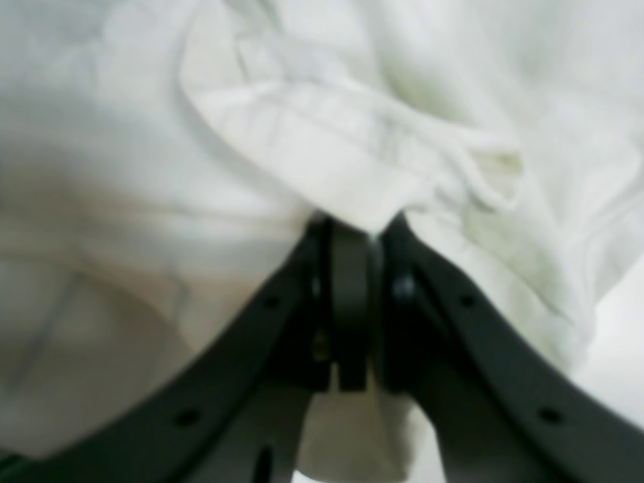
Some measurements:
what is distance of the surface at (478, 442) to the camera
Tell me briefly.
About 6.6 cm.

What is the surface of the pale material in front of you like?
It is creased, with soft folds and wrinkles.

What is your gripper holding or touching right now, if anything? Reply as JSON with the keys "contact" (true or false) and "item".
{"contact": true, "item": "white, crumpled cloth-like material"}

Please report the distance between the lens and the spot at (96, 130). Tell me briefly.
Estimated at 14.4 cm.

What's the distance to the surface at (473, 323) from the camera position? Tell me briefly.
Roughly 7.5 cm.

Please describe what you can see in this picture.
A blurry close-up shows dark gripper fingers reaching into pale, crumpled, cloth-like material that fills most of the view.

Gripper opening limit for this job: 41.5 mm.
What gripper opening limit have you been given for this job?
41.5 mm

